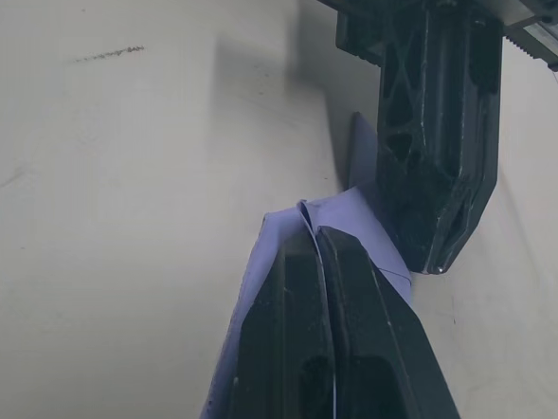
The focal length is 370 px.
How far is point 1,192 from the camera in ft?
0.271

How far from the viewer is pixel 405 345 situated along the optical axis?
61 millimetres

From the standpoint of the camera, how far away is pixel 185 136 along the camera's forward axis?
108 mm

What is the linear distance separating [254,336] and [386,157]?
0.073 meters

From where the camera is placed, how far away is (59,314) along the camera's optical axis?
7.9 centimetres

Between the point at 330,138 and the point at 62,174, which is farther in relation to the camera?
the point at 330,138

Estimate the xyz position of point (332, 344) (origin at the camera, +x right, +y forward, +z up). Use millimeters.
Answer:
(9, 61, -22)

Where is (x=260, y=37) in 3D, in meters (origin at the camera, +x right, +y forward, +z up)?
(-0.007, 0.142, 0.066)

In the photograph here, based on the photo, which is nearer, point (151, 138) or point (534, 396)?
point (151, 138)

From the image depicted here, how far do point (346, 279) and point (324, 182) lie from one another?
2.41 inches

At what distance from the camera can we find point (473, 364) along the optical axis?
12.7 cm

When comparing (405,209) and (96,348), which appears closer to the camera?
(96,348)

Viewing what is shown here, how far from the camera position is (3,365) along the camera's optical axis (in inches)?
2.86

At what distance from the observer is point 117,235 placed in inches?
3.51

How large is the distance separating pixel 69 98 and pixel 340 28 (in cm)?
9.1

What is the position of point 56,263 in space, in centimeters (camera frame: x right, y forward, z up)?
(-4.9, 8.2, -1.2)

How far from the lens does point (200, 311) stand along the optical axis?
0.090m

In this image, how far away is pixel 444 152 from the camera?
0.100 m

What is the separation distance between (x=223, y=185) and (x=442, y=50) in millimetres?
72

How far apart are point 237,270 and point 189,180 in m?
0.028

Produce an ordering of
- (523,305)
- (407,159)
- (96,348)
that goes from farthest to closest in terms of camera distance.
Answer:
(523,305)
(407,159)
(96,348)

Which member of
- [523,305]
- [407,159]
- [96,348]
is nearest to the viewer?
[96,348]

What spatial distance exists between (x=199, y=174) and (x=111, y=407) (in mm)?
59
